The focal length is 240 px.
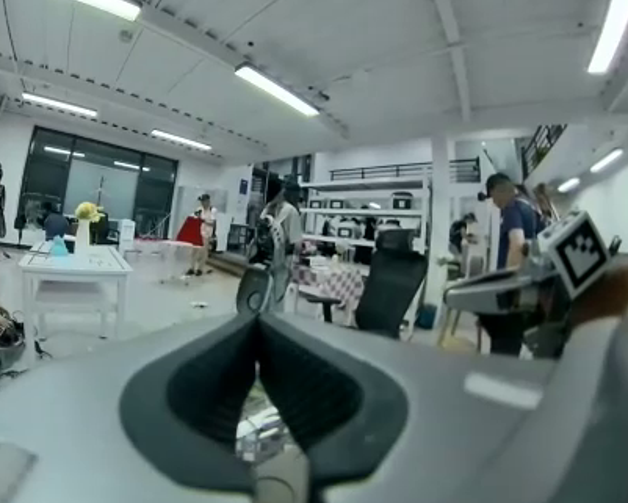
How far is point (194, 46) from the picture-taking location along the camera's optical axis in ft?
4.602

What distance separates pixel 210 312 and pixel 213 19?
3.138m

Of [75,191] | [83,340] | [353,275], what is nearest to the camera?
[83,340]

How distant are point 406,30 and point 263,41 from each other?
53.78 inches

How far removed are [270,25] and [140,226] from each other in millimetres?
4362

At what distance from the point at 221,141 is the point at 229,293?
2.885 m

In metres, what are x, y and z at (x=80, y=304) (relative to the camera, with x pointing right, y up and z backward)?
(-1.195, -0.367, -0.893)

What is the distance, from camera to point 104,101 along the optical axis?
2.048 m

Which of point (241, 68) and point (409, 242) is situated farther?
point (241, 68)

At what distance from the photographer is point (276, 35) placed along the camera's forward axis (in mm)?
1615

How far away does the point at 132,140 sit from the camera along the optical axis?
3.339 m

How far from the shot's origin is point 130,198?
12.162 ft

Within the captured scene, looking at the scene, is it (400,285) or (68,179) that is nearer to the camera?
(400,285)

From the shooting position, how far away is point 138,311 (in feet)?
7.156

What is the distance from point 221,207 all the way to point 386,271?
163.97 inches

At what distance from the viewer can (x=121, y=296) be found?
1071mm

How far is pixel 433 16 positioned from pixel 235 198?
4.691 meters

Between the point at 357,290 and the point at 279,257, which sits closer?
the point at 279,257

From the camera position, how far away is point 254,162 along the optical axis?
15.705 ft

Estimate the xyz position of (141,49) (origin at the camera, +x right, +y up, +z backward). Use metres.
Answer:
(-1.759, 2.132, -1.466)

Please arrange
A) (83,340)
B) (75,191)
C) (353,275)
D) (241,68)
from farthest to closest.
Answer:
(75,191), (353,275), (241,68), (83,340)

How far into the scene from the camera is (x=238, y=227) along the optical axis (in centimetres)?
518.6

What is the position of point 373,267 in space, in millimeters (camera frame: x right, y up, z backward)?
(421, -115, -1739)
